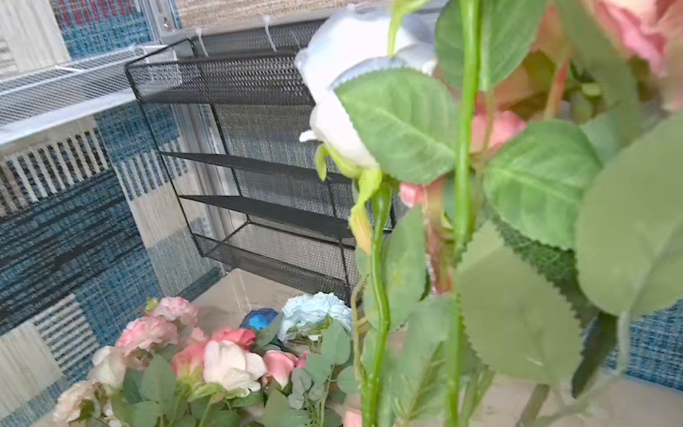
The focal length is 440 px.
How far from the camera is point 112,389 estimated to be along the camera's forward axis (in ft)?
1.712

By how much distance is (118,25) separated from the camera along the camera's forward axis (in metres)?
0.712

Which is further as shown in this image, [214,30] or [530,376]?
[214,30]

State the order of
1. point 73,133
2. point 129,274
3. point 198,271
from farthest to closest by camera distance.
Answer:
point 198,271 → point 129,274 → point 73,133

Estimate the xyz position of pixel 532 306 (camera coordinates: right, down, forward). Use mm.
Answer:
(53, 25, 127)

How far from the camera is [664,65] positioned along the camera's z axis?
142 mm

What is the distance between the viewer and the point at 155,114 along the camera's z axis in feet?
2.518

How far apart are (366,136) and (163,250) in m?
0.734

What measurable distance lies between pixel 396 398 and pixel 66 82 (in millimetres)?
614

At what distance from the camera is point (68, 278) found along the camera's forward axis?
2.195ft

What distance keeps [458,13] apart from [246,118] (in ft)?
2.014

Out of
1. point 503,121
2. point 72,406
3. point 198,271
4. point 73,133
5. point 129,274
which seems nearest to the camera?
point 503,121

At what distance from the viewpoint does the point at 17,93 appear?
1.798 feet

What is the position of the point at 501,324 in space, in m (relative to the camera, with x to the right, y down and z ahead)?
(0.046, 0.031, 0.132)

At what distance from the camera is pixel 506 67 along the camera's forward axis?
15.0cm

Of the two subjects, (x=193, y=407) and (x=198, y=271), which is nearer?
(x=193, y=407)

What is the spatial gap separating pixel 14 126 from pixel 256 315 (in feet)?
1.247

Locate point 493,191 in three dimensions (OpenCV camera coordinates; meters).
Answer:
(0.047, -0.005, 0.146)

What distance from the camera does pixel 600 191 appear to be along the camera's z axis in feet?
0.377

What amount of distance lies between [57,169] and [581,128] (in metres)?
0.710

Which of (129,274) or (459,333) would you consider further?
(129,274)

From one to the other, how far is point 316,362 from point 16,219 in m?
0.471

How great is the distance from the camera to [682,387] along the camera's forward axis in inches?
20.32
